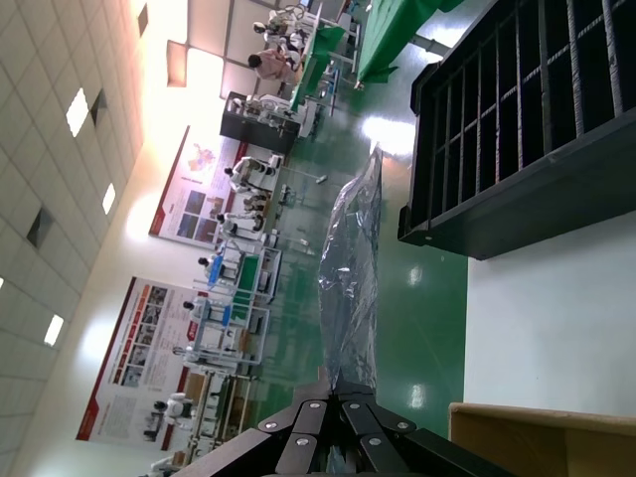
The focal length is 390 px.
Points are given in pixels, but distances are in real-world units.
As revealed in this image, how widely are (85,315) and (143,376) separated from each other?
1581mm

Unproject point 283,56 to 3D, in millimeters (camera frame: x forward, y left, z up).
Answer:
(6170, 502, 2869)

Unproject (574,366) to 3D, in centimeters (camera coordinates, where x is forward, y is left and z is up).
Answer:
(46.3, -31.1, -15.5)

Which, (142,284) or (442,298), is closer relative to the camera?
(442,298)

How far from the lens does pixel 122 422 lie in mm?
6990

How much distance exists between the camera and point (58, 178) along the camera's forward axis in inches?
213.14

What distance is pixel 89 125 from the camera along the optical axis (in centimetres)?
595.2

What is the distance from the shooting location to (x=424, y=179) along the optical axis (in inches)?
26.35

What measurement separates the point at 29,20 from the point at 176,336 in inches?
218.09

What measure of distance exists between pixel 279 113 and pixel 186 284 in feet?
12.781

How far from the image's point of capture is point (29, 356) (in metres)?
5.868

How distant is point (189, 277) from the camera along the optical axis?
26.279ft

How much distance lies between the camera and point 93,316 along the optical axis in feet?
24.075

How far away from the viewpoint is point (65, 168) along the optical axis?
5.527 meters

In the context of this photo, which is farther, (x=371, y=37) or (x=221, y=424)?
(x=221, y=424)

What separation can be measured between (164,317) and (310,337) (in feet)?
14.839

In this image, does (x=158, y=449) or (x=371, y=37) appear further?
(x=158, y=449)

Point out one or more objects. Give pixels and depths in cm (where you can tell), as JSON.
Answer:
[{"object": "crate", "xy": [517, 149]}, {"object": "bag", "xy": [354, 287]}, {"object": "green floor", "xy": [436, 308], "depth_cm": 203.2}, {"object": "box", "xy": [538, 436], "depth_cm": 43.6}]
